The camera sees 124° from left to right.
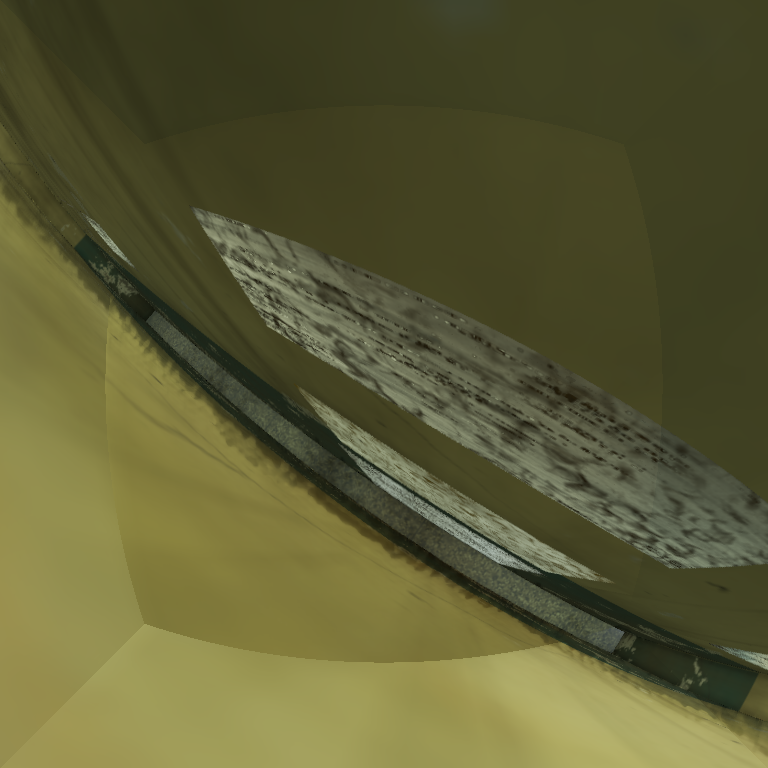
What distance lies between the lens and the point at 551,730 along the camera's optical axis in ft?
0.345

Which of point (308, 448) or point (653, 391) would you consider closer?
point (653, 391)

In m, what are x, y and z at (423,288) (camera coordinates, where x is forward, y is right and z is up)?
(0.183, 0.021, 0.051)

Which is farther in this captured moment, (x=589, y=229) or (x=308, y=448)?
(x=308, y=448)

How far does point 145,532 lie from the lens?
0.092 m

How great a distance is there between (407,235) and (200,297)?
636 mm

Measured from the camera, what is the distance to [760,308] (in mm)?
63

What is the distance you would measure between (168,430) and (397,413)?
0.258m

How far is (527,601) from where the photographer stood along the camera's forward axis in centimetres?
165.2

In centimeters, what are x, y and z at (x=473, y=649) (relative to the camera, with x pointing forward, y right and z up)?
(22.0, 7.1, -21.1)

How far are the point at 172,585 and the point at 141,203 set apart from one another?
51.0 centimetres

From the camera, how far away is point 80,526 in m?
0.064

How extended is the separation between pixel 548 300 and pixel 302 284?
203mm

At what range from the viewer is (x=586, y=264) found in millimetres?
105

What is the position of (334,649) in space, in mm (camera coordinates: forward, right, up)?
(107, -19, -101)

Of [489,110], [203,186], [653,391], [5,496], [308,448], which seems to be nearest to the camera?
[5,496]

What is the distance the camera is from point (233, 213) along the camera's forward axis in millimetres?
240

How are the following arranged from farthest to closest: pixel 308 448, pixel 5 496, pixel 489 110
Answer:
pixel 308 448
pixel 489 110
pixel 5 496

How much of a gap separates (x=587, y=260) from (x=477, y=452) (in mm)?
276

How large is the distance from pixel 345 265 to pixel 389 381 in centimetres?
15.2

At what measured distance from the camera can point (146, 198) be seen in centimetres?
33.9

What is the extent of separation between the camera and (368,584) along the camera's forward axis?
0.821 ft

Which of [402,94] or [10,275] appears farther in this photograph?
[10,275]
